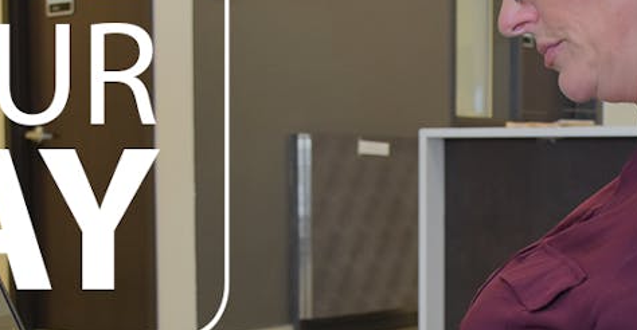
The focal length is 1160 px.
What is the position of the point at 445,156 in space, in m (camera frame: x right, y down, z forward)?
(0.53, -0.04, 4.83)

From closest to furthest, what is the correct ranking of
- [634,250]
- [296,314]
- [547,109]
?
1. [634,250]
2. [296,314]
3. [547,109]

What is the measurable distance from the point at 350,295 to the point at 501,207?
4.75 feet

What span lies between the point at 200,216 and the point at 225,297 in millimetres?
390

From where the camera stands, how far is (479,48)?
7064mm

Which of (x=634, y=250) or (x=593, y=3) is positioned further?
(x=593, y=3)

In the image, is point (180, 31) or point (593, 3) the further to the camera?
point (180, 31)

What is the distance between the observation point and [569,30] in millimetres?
879

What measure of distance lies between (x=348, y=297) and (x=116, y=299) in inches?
45.1

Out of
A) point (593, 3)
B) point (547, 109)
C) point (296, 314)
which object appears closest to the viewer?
point (593, 3)

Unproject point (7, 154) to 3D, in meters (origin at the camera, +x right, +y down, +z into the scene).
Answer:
(-1.51, -0.05, 5.81)

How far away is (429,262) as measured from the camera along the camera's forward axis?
4.74 metres

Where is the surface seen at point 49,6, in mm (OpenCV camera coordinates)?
(-1304, -773, 5790)

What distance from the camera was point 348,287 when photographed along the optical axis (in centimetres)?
589

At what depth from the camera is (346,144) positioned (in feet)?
19.3

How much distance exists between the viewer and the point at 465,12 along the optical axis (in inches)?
275

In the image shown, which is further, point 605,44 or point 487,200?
point 487,200

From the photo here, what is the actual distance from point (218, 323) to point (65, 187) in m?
1.14

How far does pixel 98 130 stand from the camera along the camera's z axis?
5640 mm

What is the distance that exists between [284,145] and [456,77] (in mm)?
1558

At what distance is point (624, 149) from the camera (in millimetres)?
4302

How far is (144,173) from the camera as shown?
17.8 feet

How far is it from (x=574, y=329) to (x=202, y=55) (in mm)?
4531
